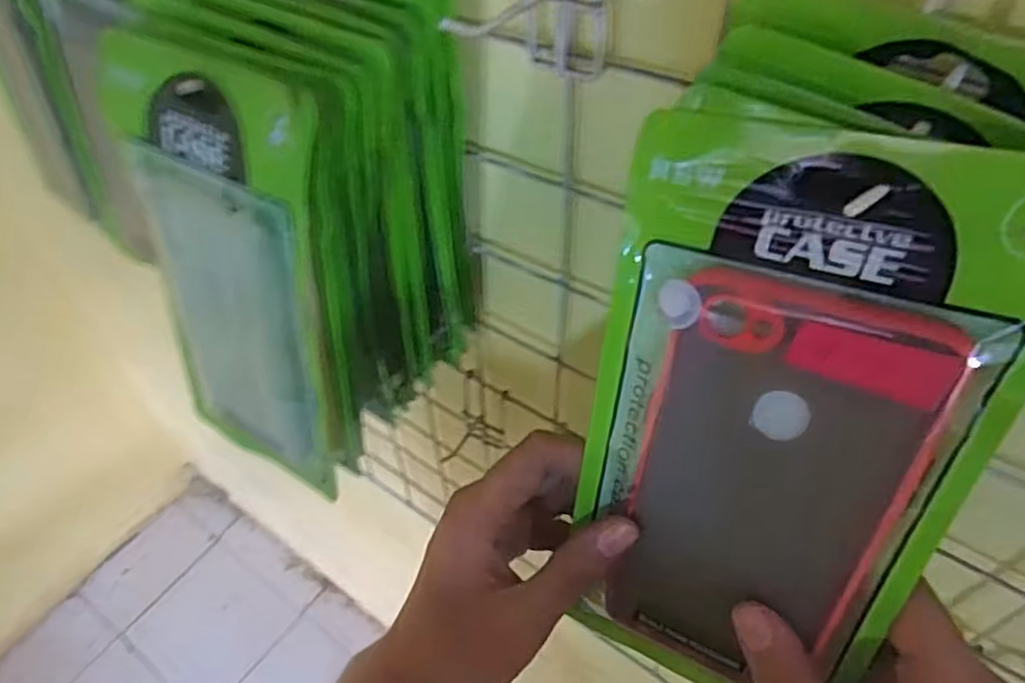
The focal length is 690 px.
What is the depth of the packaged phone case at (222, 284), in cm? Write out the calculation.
Edges: (112, 28), (331, 495)
Real size ≈ 23.7 cm
Size in pixels = sqrt((331 - 112)^2 + (495 - 28)^2) = 516 px
Distance from the camera = focal length * real size / size in pixels = 690 * 23.7 / 516 = 31.7 cm
